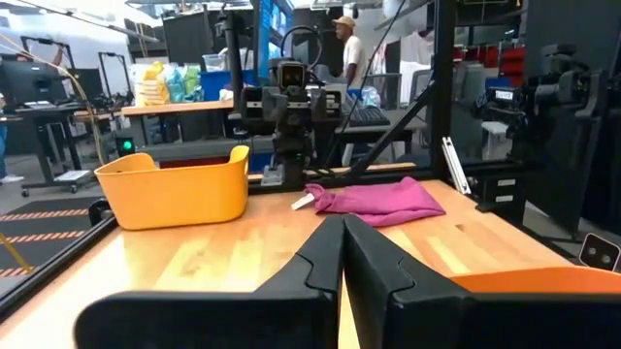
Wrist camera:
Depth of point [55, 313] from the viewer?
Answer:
38.4 cm
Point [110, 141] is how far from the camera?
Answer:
491.3 cm
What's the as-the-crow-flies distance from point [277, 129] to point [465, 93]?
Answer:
174.6 cm
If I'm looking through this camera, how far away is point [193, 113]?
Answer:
257.1 cm
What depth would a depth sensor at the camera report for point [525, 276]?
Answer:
21.9 cm
